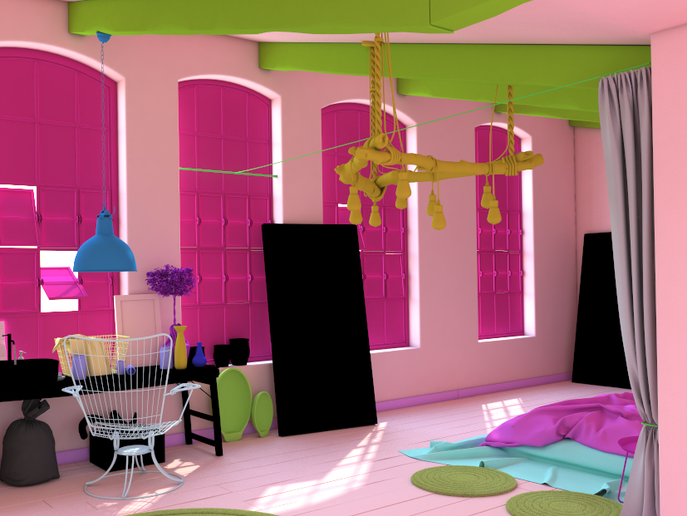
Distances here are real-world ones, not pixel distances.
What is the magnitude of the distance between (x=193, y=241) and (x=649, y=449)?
481 cm

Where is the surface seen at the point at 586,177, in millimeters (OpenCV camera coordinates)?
(3662, -1212, 11255)

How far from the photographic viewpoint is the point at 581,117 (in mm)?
9207

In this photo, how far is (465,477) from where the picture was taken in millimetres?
5795

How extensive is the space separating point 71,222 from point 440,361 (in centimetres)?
493

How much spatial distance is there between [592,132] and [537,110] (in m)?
1.91

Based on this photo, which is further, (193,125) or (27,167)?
(193,125)

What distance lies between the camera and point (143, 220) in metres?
6.97

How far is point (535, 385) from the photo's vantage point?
34.9 feet

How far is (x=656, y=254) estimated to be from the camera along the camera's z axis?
4.09 meters

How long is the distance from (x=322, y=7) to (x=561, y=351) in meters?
8.58

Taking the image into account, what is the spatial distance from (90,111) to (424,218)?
430 centimetres

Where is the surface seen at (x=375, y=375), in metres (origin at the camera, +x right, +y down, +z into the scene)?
(0.37, 1.39, 8.76)

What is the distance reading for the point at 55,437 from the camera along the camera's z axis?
6.39 meters

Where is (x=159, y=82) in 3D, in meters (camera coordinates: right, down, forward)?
(-1.79, -1.70, 7.11)

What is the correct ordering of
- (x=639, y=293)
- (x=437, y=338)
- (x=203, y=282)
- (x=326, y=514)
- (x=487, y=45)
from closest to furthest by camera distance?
(x=639, y=293) → (x=326, y=514) → (x=487, y=45) → (x=203, y=282) → (x=437, y=338)

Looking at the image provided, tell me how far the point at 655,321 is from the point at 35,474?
4.65 m

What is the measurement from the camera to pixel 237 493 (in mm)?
5494

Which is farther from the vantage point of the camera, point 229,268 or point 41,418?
point 229,268

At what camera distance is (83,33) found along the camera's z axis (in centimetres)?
642

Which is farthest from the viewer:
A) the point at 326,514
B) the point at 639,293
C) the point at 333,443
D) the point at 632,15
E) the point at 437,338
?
the point at 437,338

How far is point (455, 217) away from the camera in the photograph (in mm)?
9712

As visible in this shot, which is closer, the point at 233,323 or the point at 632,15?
the point at 632,15
